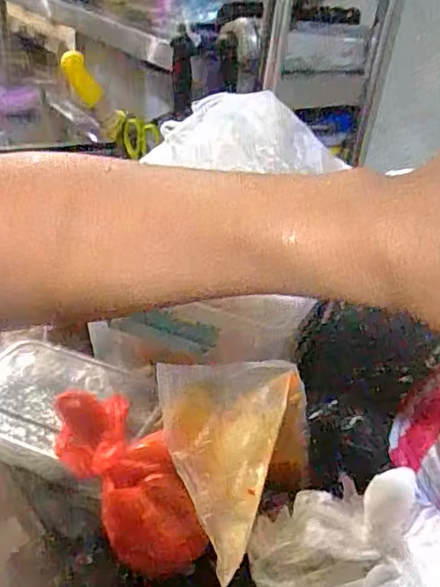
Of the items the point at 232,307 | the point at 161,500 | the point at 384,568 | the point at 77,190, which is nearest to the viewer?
the point at 77,190

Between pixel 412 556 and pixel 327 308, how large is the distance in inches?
10.10

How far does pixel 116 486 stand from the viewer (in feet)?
1.329

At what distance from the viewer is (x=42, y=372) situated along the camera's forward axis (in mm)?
546

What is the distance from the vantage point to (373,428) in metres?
0.582

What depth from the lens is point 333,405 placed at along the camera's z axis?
0.588 meters

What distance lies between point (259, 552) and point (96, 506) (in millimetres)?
154

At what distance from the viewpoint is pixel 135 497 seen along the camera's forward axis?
15.90 inches

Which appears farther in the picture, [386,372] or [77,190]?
[386,372]

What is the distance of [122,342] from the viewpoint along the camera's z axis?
592mm

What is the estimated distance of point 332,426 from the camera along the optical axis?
23.16 inches

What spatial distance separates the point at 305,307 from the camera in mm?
557

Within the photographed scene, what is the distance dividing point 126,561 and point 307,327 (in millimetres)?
274

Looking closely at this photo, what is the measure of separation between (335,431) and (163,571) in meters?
0.246

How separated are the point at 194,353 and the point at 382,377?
0.192 m

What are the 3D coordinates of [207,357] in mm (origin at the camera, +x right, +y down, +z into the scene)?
(-13, 66, 593)

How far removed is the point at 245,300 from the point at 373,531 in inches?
9.88

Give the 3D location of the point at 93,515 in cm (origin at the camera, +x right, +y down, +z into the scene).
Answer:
(-10.5, 18.5, 47.1)

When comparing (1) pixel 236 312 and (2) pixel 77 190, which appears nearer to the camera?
(2) pixel 77 190

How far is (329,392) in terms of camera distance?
0.585 m

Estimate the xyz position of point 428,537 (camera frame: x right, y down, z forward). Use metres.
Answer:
(0.137, 0.160, 0.369)

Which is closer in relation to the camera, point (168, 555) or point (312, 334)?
point (168, 555)

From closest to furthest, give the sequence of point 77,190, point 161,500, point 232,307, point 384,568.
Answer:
point 77,190
point 384,568
point 161,500
point 232,307
